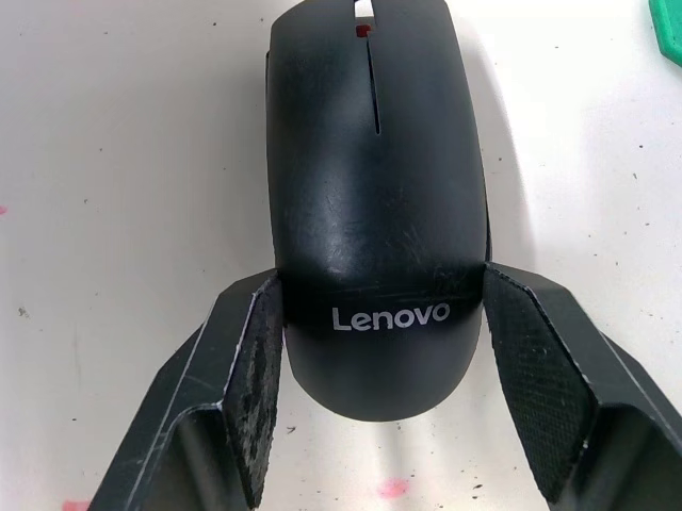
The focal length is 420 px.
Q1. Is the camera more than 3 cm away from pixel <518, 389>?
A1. Yes

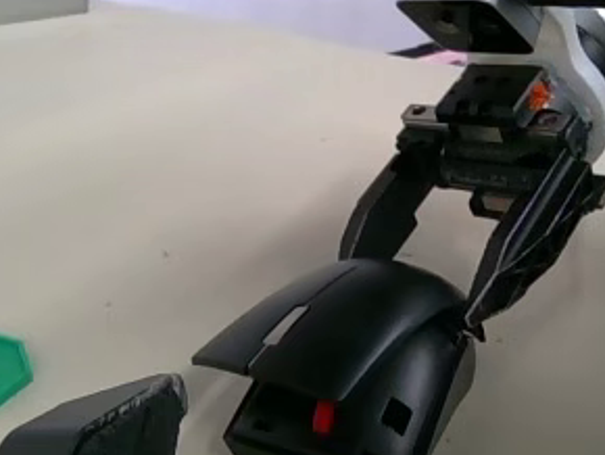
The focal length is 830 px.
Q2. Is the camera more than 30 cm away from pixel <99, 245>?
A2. Yes

